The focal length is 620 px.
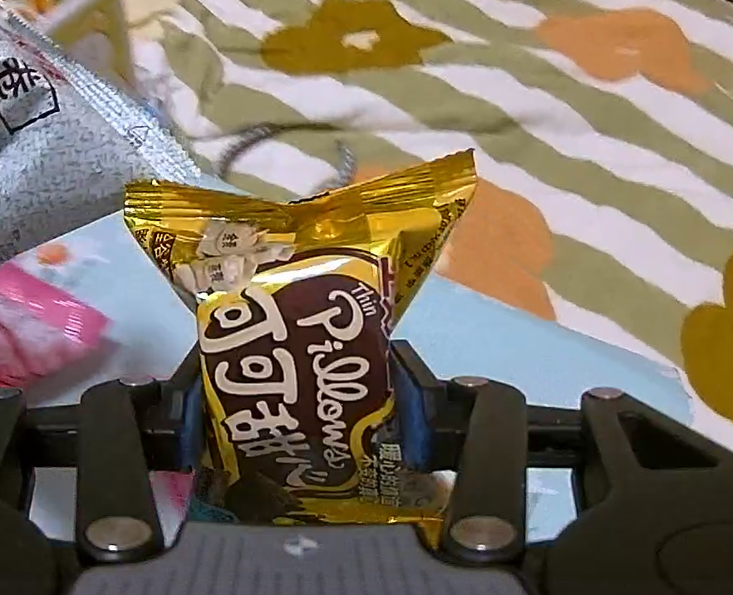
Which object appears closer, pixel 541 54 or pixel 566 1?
pixel 541 54

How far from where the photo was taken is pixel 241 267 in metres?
0.12

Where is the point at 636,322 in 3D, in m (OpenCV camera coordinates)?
(0.261, 0.031, 0.560)

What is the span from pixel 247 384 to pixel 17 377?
0.21 m

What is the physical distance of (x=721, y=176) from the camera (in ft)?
2.21

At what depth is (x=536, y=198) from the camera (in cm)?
65.8

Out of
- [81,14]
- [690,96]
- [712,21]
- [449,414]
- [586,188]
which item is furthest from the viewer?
[712,21]

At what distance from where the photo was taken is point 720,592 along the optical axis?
48mm

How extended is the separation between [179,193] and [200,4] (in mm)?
853

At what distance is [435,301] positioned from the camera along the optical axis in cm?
35.2

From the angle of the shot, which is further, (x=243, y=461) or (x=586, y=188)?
(x=586, y=188)

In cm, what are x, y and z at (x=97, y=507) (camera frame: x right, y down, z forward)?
(-3.0, 2.5, 6.3)

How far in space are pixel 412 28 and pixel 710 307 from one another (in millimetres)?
550

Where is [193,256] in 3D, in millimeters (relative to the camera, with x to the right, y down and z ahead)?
(-36, -8, 124)

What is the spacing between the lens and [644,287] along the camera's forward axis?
584 mm

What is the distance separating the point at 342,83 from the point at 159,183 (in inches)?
25.19

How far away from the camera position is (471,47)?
78.2 centimetres

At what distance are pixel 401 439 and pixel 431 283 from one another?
248 millimetres

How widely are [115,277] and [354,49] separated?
571 millimetres

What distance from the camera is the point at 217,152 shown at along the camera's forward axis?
0.68 metres

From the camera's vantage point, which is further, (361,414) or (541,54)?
(541,54)

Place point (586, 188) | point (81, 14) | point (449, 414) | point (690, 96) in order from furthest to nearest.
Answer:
point (690, 96) > point (586, 188) > point (81, 14) > point (449, 414)

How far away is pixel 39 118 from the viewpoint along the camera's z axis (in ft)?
0.46
